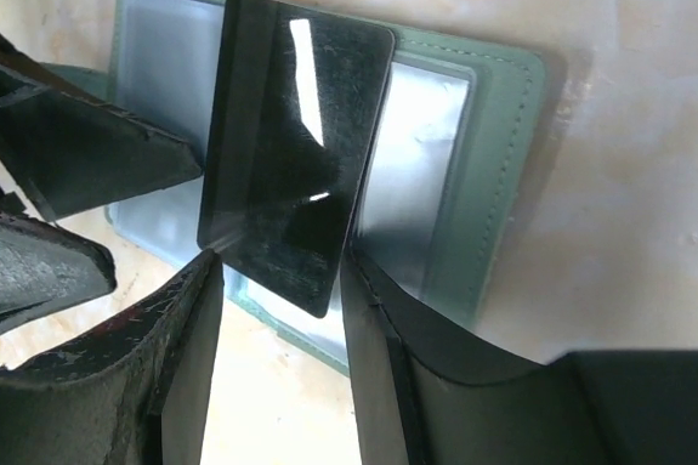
Lateral offset, tool tip to the glossy dark card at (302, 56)?

right: 0.5 centimeters

How far in the gripper's pointing direction does the glossy dark card lie beyond the fingertips?

about 4.2 centimeters

